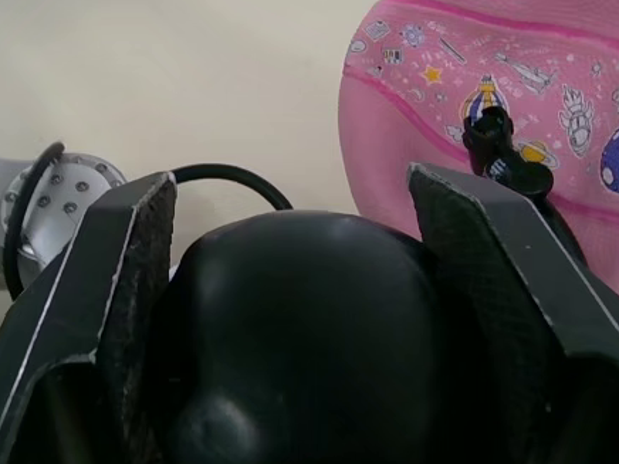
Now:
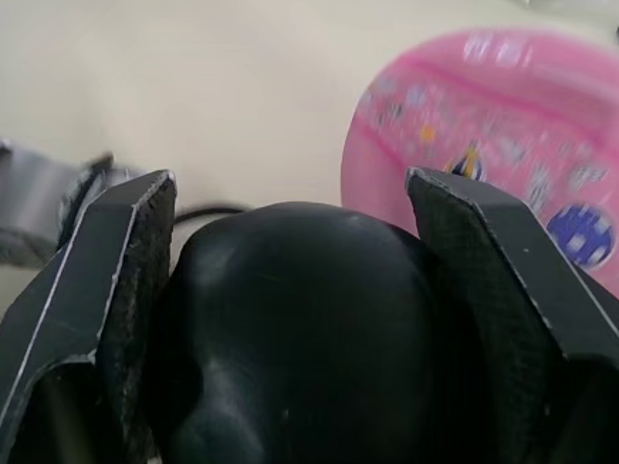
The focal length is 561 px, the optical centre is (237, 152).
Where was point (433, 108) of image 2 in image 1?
[435, 48]
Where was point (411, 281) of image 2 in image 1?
on the gripper
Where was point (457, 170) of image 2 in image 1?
[474, 114]
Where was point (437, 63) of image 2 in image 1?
out of view
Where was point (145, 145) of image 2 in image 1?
[109, 149]
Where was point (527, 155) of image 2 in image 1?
[553, 83]
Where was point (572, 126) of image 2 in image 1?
[605, 39]
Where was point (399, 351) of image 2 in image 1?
on the gripper
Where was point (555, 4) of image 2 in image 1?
out of view
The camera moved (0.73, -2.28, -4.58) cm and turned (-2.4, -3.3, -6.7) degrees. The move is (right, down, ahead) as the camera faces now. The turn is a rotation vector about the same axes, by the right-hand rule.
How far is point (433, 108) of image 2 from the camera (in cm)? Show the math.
Same point in image 1: (435, 48)
Lens distortion: small
Without the rotation = (435, 48) rotated by (2.4, 3.3, 6.7) degrees = (486, 47)
Shift in y = 47 - 108 = -61 px
Pixels from centre = 47 - 152 = -105 px
Depth = (focal length · move down - pixels from centre · move ahead) / shift = (561 · (-2.28) - (-105) · (-4.58)) / (-61) = (-1279.08 - 480.9) / (-61) = -1759.98 / (-61) = 28.9 cm
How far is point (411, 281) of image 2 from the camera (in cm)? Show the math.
Same point in image 1: it moves with the camera, so can't triangulate
Estimated depth ≈ 7.4 cm
